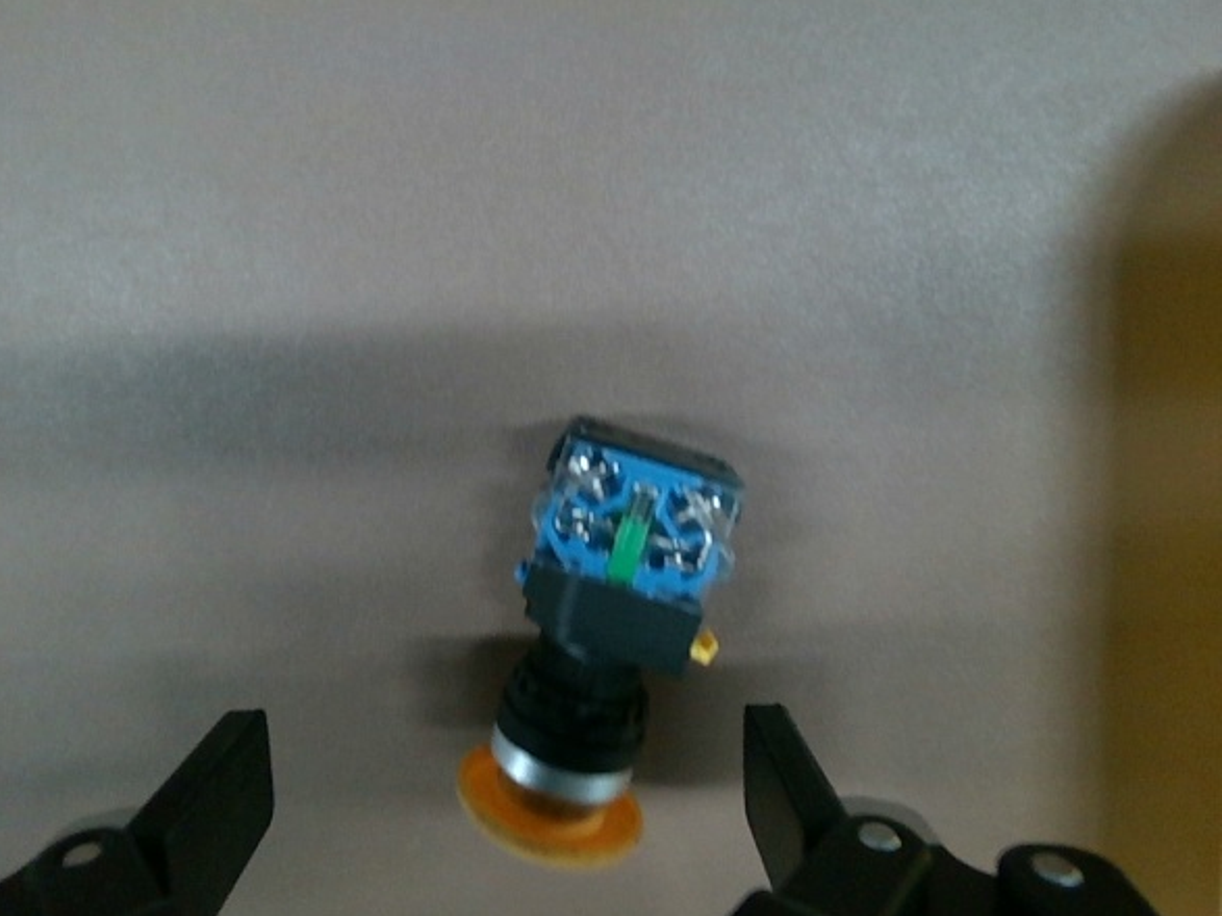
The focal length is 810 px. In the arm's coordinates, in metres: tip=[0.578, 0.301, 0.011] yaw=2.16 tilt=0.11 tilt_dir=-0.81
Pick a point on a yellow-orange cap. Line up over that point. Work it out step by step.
Yellow-orange cap: pixel (540, 821)
Where the gripper would land: (507, 721)
Gap right in the image ≈ 0.008 m
Gap up in the image ≈ -0.013 m
Image right, in the arm's axes = (cos(yaw), sin(yaw)) = (cos(2.16), sin(2.16)) = (-0.556, 0.831)
Image up, in the arm's axes = (-sin(yaw), cos(yaw)) = (-0.831, -0.556)
Move = gap right × image right + gap up × image up = 0.008 × (-0.556, 0.831) + (-0.013) × (-0.831, -0.556) = (0.006, 0.014) m
New position = tip + move = (0.578, 0.301) + (0.006, 0.014) = (0.584, 0.315) m
Distance to move = √(0.006² + 0.014²) = 0.015 m
Lined up to begin with (within 0.02 m)? 0.015 < 0.02, so yes
